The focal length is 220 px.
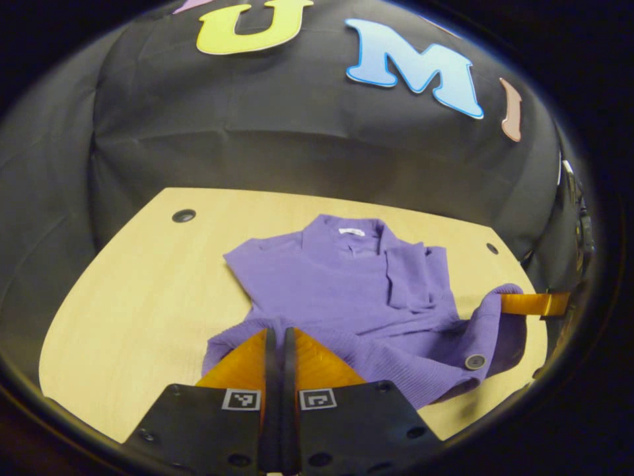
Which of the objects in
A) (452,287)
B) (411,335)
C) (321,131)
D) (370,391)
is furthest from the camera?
(321,131)

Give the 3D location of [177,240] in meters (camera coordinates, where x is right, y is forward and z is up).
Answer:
(-0.273, 0.354, -0.004)

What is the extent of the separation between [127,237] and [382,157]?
0.648 m

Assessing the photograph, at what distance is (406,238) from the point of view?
47.9 centimetres

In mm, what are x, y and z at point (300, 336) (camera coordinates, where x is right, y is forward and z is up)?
(-9, 128, -75)

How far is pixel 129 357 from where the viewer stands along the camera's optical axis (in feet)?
0.474

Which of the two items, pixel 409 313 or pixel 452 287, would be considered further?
pixel 452 287

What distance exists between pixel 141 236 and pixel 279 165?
390 millimetres

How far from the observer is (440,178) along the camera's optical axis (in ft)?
1.670

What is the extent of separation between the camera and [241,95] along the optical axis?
0.396m

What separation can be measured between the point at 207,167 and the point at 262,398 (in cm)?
62.4

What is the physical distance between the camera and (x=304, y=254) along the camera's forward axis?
35.1 centimetres

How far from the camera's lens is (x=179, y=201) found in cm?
46.7

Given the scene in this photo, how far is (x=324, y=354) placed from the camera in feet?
0.351

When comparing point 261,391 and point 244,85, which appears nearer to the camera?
point 261,391

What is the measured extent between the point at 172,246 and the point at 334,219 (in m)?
0.335

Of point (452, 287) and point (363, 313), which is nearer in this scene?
point (363, 313)

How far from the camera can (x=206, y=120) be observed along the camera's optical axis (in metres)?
0.432

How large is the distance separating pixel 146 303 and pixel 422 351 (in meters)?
0.413

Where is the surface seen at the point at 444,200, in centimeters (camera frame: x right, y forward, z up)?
(39.7, 55.8, 12.9)

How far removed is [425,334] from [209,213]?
51.0cm

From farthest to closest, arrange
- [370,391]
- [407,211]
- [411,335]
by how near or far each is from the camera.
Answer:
1. [407,211]
2. [411,335]
3. [370,391]

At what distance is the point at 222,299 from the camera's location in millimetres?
267
